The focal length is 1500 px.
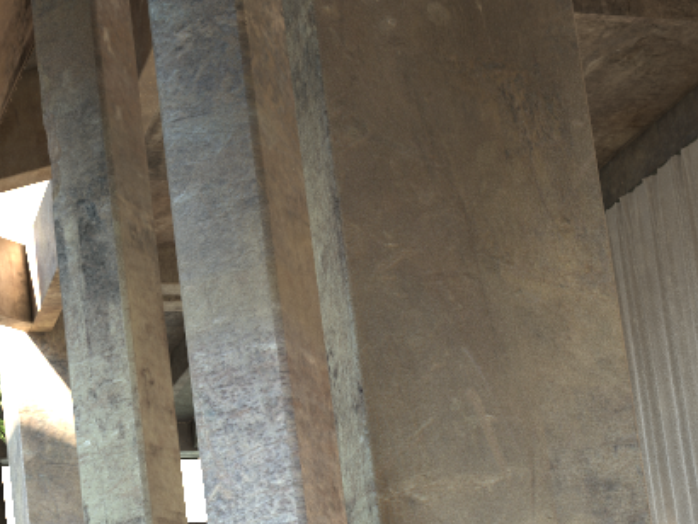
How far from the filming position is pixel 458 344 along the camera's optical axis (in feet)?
18.1

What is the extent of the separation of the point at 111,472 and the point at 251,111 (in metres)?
2.05

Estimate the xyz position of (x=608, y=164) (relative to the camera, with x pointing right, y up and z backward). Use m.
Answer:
(3.35, 1.21, -20.20)

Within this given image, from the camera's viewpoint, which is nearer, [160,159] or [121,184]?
[121,184]

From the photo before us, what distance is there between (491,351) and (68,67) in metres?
2.37

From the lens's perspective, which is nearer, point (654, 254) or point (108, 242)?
point (108, 242)

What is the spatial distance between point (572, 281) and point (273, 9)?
5.17 ft

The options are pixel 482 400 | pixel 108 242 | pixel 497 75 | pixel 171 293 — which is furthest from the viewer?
pixel 171 293

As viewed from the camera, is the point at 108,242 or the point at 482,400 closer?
the point at 482,400

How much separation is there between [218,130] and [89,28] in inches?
87.4

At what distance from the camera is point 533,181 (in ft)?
19.2

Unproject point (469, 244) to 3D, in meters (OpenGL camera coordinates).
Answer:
(0.44, 0.06, -5.67)

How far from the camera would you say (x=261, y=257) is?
14.8 feet

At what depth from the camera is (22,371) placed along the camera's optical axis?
472 inches

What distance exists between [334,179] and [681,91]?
1363 cm

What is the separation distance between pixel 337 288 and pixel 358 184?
380 millimetres

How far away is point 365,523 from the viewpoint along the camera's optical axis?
5249 mm

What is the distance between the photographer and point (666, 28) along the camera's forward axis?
17.0m

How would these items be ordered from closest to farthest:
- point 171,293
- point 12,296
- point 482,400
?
point 482,400 → point 12,296 → point 171,293

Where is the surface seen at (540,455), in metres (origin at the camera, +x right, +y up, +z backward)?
(0.70, -0.69, -5.45)

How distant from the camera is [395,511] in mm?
5181

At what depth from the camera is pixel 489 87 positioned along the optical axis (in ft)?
19.5

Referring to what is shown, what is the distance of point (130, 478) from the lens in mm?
6061
